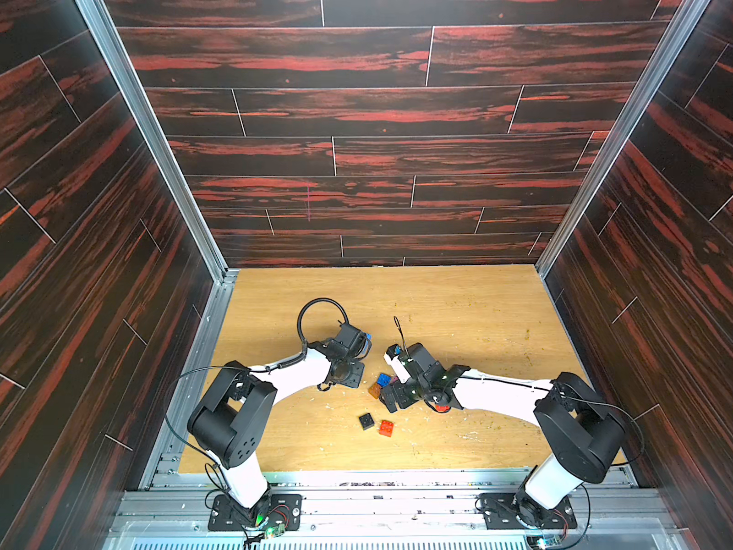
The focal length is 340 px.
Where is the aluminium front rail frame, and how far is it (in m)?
(344, 508), 0.769 m
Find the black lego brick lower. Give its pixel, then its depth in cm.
(365, 420), 86.8 cm
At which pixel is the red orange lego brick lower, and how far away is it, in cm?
(386, 428), 85.7 cm
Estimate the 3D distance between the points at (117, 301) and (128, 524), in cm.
49.4
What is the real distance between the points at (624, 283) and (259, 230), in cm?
105.8
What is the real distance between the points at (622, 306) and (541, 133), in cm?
49.4
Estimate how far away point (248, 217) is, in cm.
106.3
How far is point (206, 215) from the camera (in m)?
1.073
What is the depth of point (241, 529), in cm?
72.6
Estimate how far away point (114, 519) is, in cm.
75.1
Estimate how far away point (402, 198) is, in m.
1.005
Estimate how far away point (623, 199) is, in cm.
86.8
